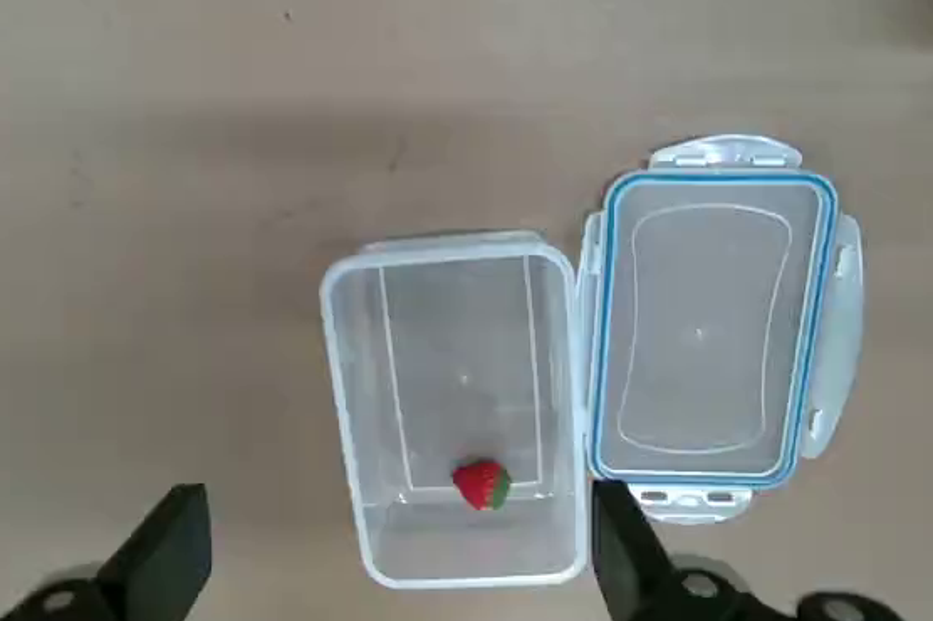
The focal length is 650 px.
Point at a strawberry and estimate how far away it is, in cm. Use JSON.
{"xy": [482, 480], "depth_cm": 41.6}
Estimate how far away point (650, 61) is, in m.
0.35
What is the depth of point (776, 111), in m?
0.35
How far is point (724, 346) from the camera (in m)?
0.39
